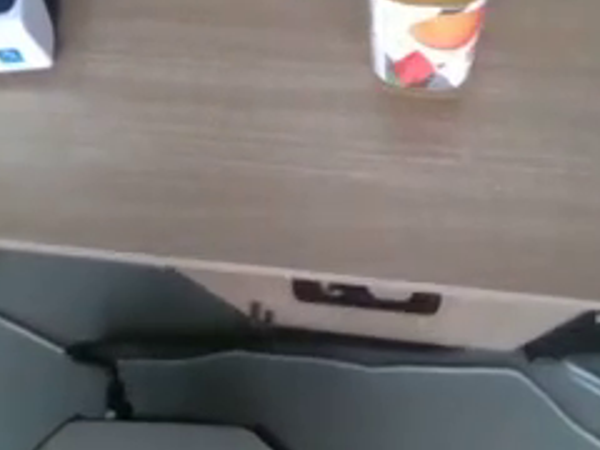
As for the spot at (x=546, y=373) and the spot at (x=126, y=188), the farther away is the spot at (x=546, y=373).
The spot at (x=126, y=373) lies at roughly 122.4 centimetres from the camera.
Looking through the camera, the spot at (x=481, y=366) is about 119.7 centimetres away.
The distance from the camera to the spot at (x=131, y=276) is 125.6 centimetres.
From the camera's viewpoint, the closer of the spot at (x=468, y=363) and the spot at (x=43, y=88) is the spot at (x=43, y=88).
In the real scene, the spot at (x=126, y=188) and the spot at (x=468, y=363) are separated by 79.0 centimetres, point to point.
Between the spot at (x=481, y=366) and the spot at (x=546, y=373), the distance is 9.0 centimetres.
